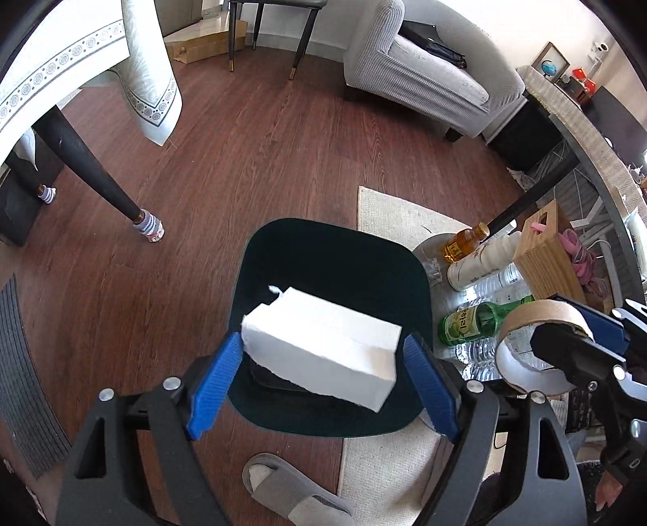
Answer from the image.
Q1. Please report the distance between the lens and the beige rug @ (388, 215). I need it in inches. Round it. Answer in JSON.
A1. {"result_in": 27}

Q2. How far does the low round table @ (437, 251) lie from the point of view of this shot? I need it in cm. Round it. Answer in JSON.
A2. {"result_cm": 51}

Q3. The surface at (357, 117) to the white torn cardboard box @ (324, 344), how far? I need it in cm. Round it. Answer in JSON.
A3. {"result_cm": 101}

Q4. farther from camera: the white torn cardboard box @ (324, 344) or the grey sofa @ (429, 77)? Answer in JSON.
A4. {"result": "grey sofa"}

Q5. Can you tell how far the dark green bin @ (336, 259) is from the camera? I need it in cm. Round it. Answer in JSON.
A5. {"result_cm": 34}

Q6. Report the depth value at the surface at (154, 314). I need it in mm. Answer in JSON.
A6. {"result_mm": 431}

